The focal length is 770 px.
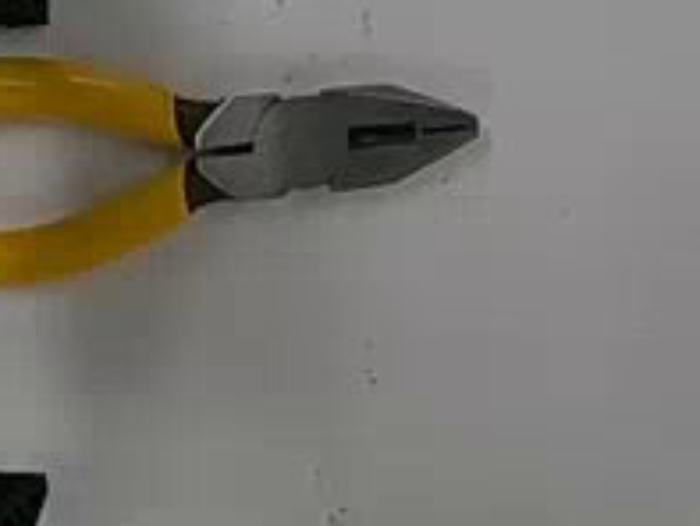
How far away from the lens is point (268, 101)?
0.161 metres

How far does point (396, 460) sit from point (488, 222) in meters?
0.062

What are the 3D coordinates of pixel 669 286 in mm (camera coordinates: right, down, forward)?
(72, 5, 174)

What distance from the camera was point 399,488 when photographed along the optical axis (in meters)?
0.189

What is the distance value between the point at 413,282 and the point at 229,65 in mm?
64

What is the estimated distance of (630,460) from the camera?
18.4cm

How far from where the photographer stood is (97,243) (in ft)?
0.553

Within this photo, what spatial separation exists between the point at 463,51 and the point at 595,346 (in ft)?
0.240

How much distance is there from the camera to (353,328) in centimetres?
18.1

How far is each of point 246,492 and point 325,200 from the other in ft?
0.250

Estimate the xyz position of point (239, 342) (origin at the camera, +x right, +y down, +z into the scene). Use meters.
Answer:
(-0.026, 0.019, 0.183)

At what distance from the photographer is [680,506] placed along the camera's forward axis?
0.186m

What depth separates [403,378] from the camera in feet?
0.600

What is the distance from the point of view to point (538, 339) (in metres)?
0.179

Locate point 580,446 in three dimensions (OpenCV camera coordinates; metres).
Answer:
(0.055, 0.043, 0.184)

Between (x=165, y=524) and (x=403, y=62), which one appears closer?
(x=403, y=62)

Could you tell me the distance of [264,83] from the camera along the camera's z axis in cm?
16.9

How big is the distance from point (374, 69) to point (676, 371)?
0.097m

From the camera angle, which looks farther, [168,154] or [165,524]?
[165,524]

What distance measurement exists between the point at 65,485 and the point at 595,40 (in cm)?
16.5
